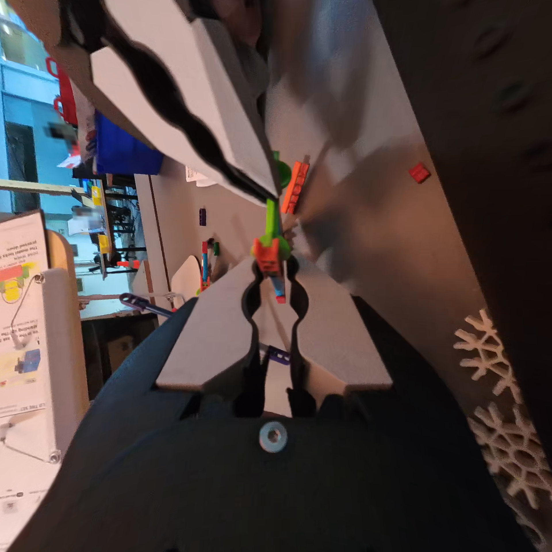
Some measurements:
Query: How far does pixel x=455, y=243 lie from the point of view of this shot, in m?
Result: 0.107
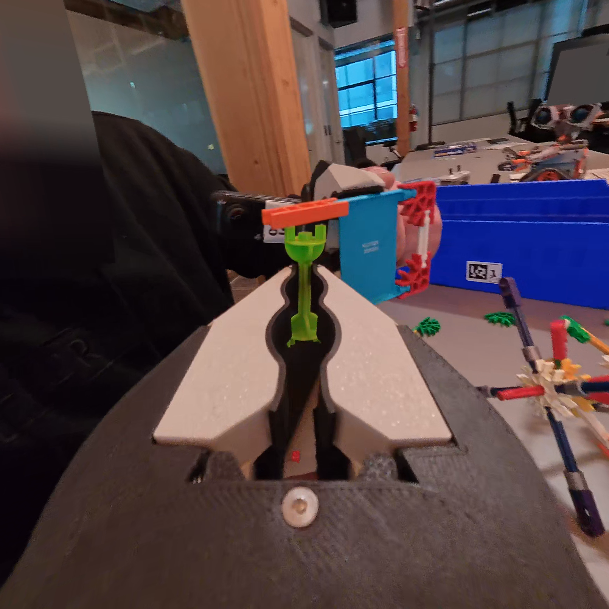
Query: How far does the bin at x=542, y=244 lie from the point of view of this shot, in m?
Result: 0.344
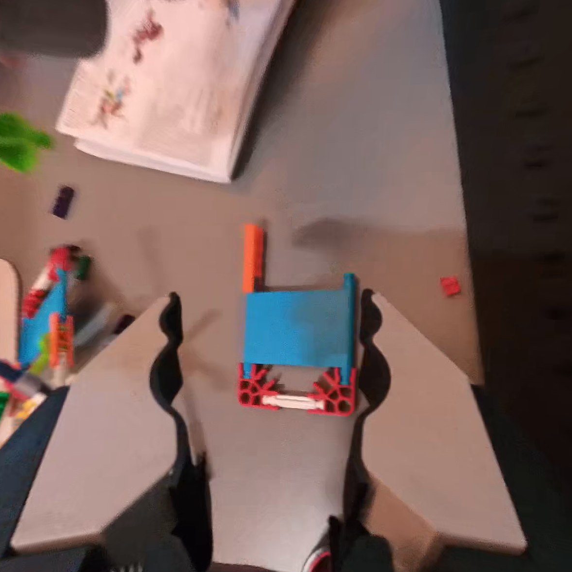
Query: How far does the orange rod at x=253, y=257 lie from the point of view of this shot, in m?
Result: 0.215
